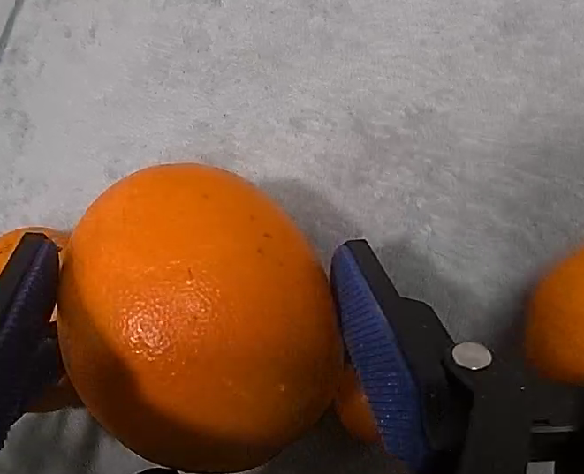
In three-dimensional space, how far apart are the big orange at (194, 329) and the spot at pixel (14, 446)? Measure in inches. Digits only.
7.4
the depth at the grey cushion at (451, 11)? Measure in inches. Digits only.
5.3
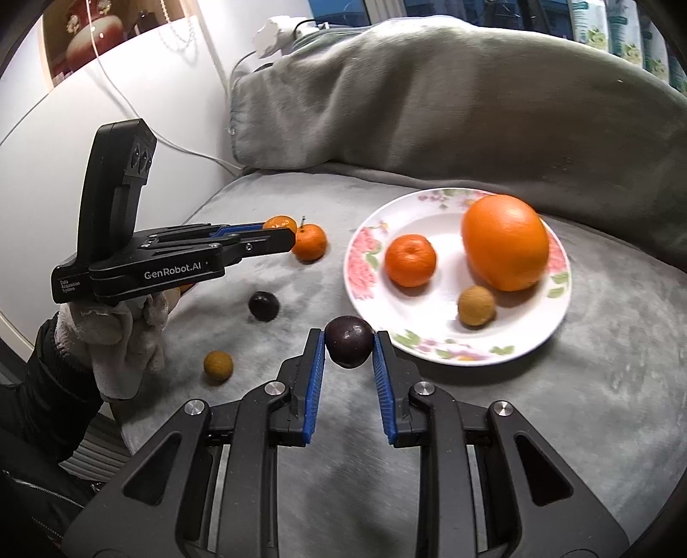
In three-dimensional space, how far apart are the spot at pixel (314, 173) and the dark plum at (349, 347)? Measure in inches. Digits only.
13.4
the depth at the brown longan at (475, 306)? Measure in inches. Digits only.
6.1
